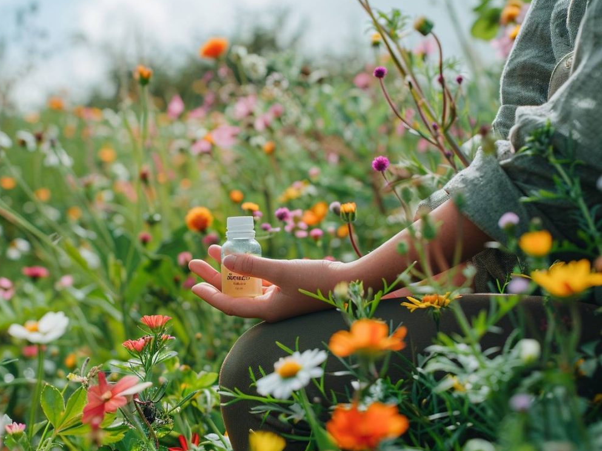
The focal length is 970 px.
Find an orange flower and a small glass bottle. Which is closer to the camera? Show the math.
Orange flower: at (365, 426), depth ~ 70.8 cm
Small glass bottle: at (239, 246), depth ~ 106.0 cm
Depths: 70.8 < 106.0
Closer: orange flower
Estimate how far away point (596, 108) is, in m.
0.846
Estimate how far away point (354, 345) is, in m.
0.734
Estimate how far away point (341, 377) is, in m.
0.946
